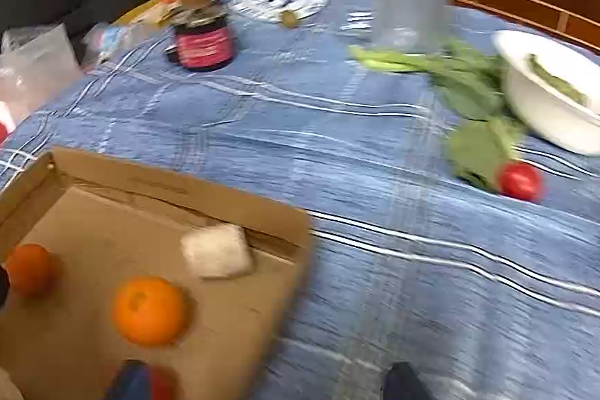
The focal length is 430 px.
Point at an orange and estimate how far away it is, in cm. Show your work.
Location: (150, 307)
Opposite edges: (112, 311), (189, 311)
Size in pixels = 189 - 112 = 77 px
Physical size ≈ 3.8 cm
Distance from the camera = focal length · physical size / size in pixels = 430 · 3.8 / 77 = 21.2 cm
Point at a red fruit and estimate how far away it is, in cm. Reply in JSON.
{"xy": [520, 181], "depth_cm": 23.7}
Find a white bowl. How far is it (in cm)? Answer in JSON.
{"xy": [597, 128], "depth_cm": 23.9}
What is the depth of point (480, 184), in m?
0.249
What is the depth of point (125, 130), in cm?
31.6
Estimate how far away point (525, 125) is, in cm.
29.5
